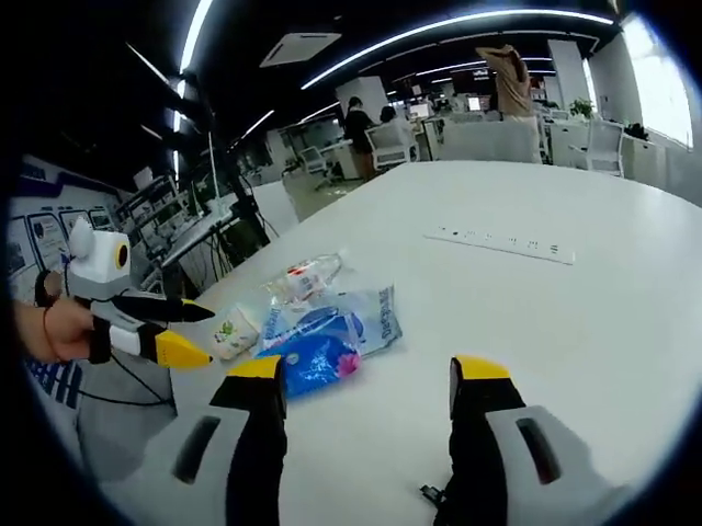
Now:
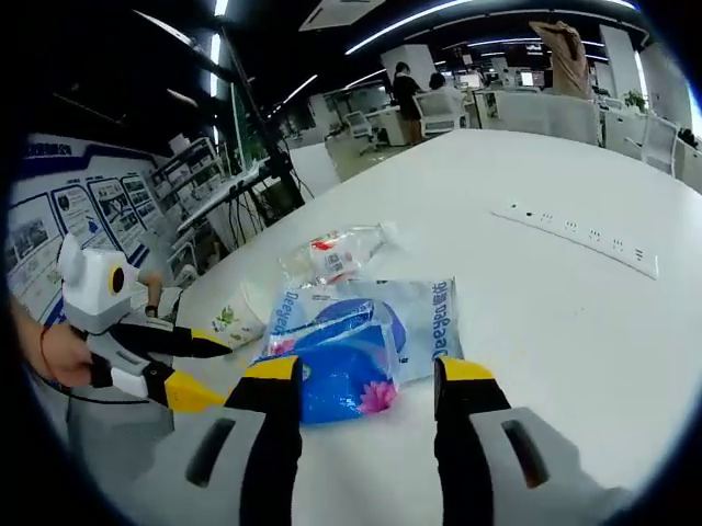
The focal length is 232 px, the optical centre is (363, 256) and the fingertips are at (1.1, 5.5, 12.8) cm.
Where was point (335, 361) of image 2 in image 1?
[315, 346]
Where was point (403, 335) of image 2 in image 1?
[361, 326]
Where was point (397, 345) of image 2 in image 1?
[358, 332]
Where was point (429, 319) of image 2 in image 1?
[377, 312]
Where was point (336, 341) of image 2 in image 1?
[314, 332]
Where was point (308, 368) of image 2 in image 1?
[296, 354]
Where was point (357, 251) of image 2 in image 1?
[322, 274]
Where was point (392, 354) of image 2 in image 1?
[354, 335]
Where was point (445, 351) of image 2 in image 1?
[389, 331]
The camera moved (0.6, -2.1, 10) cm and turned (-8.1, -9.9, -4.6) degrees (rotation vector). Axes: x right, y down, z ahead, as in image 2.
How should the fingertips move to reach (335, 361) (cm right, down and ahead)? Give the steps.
Match in image 1: (315, 346)
Lens distortion: small
Without the rotation = (315, 346) rotated by (8.1, 9.9, 4.6) degrees = (352, 306)
Parallax in y = 306 - 361 = -55 px
Pixels from centre = 306 - 256 = 50 px
Depth = (focal length * move down - pixels from centre * move ahead) / parallax = (232 * (-2.1) - 50 * 10) / (-55) = (-487.2 - 500) / (-55) = -987.2 / (-55) = 17.9 cm
Right of the camera ~ -2.3 cm
Down from the camera ~ 8.8 cm
Offset = (right, down, depth) - fingertips = (-2.3, 8.8, 17.9) - (1.1, 5.5, 12.8) = (-3.4, 3.3, 5.1) cm
If I closed now, would that point be between the fingertips? no
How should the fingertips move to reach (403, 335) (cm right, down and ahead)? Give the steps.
Match in image 1: (361, 326)
Lens distortion: small
Without the rotation = (361, 326) rotated by (8.1, 9.9, 4.6) degrees = (397, 293)
Parallax in y = 293 - 335 = -42 px
Pixels from centre = 293 - 256 = 37 px
Depth = (focal length * move down - pixels from centre * move ahead) / parallax = (232 * (-2.1) - 37 * 10) / (-42) = (-487.2 - 370) / (-42) = -857.2 / (-42) = 20.4 cm
Right of the camera ~ 3.7 cm
Down from the camera ~ 7.4 cm
Offset = (right, down, depth) - fingertips = (3.7, 7.4, 20.4) - (1.1, 5.5, 12.8) = (2.6, 1.9, 7.6) cm
If I closed now, would that point be between the fingertips? no
